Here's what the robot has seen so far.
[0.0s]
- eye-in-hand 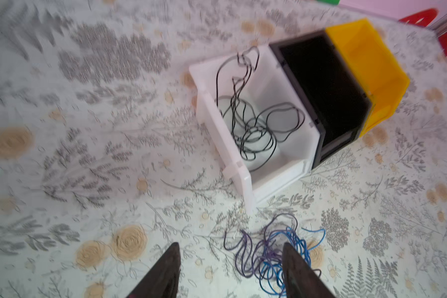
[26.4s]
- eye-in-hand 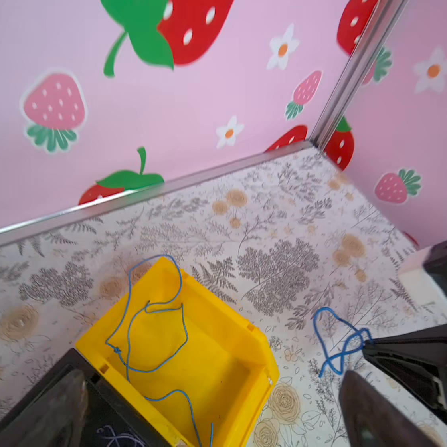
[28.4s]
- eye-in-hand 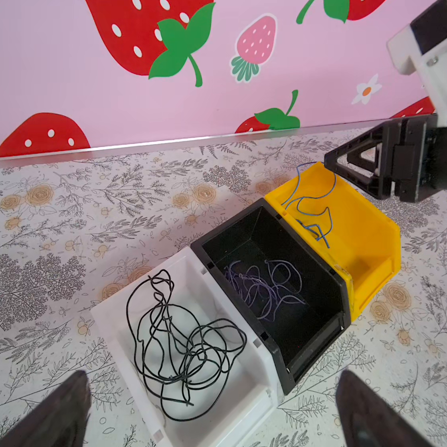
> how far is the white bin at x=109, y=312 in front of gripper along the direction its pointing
Estimated 5.7 in.
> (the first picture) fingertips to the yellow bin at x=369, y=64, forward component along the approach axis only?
The yellow bin at x=369, y=64: 12.1 in.
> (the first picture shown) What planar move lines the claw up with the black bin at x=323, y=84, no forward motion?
Move 6.7 in right and 2.4 in up to align with the black bin at x=323, y=84.
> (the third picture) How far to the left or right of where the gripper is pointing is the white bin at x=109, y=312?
Estimate: 4.1 in left.
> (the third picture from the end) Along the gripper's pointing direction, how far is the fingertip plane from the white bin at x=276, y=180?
Around 5.0 in to go.
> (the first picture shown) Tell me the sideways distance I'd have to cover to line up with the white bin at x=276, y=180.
Probably 2.5 in right.
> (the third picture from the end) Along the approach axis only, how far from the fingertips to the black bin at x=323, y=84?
Looks like 10.3 in.
